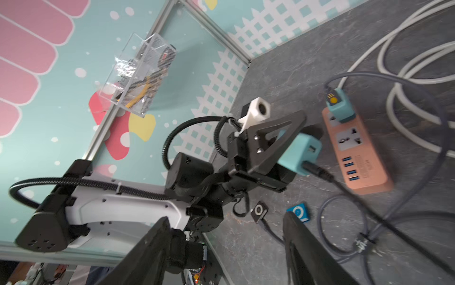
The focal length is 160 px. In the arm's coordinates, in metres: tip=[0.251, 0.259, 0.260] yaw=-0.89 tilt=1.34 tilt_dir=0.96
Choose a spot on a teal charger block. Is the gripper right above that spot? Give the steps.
Teal charger block: at (304, 149)
Spot straight below the gripper: (372, 267)
Offset right in the image ≈ 0.032 m (measured parallel to the ground, though from here the point appears left of the landing spot)
Offset up in the image ≈ 0.079 m
Image right, in the arm's axes = (cos(yaw), sin(yaw)) = (cos(-0.89), sin(-0.89)) = (0.629, -0.777)
Image up, in the arm's axes = (-sin(yaw), cos(yaw)) = (0.777, 0.629)
Move = offset right × image right + offset up × image up = 0.032 × (0.629, -0.777) + 0.079 × (0.777, 0.629) = (0.082, 0.025) m
Goal = tip + move = (0.251, 0.259) + (0.082, 0.025) = (0.333, 0.284) m
Distance to move = √(0.082² + 0.025²) = 0.086 m
Lined up (within 0.02 m)? 0.086 ≥ 0.02, so no
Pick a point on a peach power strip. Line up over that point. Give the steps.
Peach power strip: at (365, 175)
Spot straight below the gripper: (372, 267)
Offset right in the image ≈ 0.052 m (measured parallel to the ground, though from here the point appears left of the landing spot)
Offset up in the image ≈ 0.094 m
Image right, in the arm's axes = (cos(yaw), sin(yaw)) = (cos(-0.89), sin(-0.89)) = (0.629, -0.777)
Image up, in the arm's axes = (-sin(yaw), cos(yaw)) = (0.777, 0.629)
Move = offset right × image right + offset up × image up = 0.052 × (0.629, -0.777) + 0.094 × (0.777, 0.629) = (0.106, 0.019) m
Goal = tip + move = (0.251, 0.259) + (0.106, 0.019) = (0.357, 0.278) m
Distance to move = √(0.106² + 0.019²) = 0.108 m
Lined up to begin with (within 0.02 m)? 0.108 ≥ 0.02, so no
